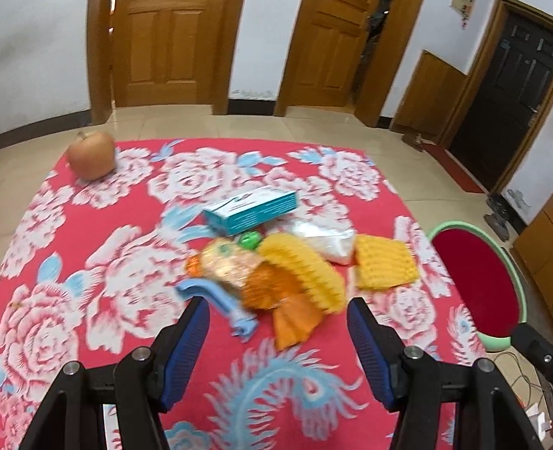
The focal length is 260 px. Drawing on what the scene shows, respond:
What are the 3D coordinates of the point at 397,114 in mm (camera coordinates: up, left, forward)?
(1043, -1123, 2121)

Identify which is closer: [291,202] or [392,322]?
[392,322]

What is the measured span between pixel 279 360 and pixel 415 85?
8.235 feet

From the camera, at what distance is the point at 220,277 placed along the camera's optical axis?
21.0cm

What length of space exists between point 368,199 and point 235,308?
261 millimetres

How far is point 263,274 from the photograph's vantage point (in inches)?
7.42

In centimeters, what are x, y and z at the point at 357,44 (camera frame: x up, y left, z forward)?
(164.2, -72.6, 188.7)

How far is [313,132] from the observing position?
1.79m

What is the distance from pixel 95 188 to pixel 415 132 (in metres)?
2.77

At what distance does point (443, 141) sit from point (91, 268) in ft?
10.16

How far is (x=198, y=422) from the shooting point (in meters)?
0.14

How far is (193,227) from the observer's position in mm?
267

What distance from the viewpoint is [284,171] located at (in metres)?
0.37

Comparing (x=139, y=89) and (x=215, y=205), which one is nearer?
(x=215, y=205)

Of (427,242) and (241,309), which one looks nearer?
(241,309)

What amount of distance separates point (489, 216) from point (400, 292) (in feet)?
6.52

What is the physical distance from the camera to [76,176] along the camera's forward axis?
0.29m

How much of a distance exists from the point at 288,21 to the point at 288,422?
187.9 cm

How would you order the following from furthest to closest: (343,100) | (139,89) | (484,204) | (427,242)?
1. (343,100)
2. (484,204)
3. (139,89)
4. (427,242)

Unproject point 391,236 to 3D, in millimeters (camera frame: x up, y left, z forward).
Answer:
(-14, -150, 320)

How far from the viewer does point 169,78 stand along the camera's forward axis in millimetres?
1595

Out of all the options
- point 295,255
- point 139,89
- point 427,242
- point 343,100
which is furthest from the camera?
point 343,100

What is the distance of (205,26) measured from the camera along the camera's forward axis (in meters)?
1.36
